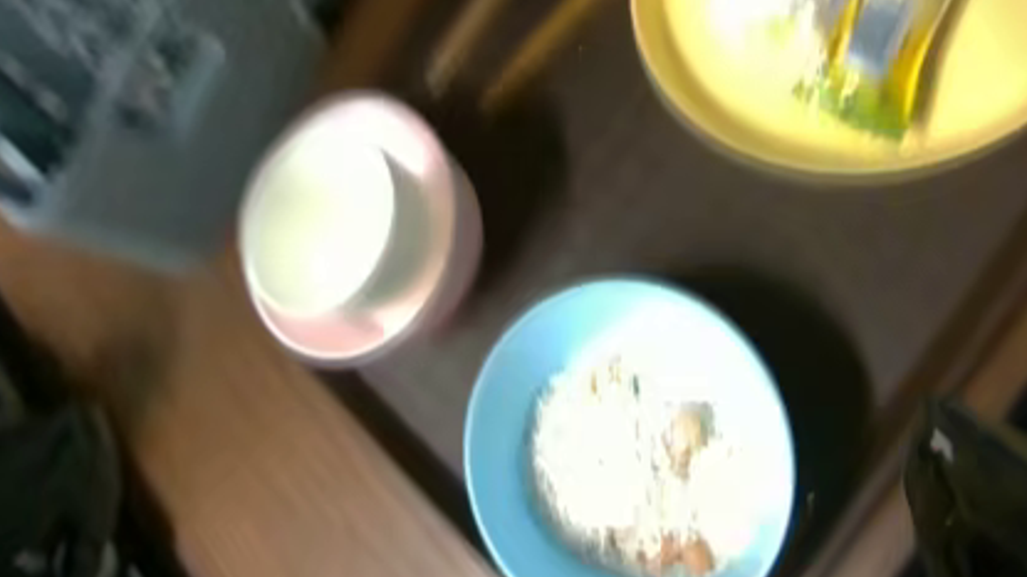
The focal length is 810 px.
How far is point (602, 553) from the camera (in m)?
0.303
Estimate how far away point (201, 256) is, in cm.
47.2
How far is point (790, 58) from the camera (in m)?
0.329
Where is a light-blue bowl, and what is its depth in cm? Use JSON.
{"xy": [647, 315], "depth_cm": 31.0}
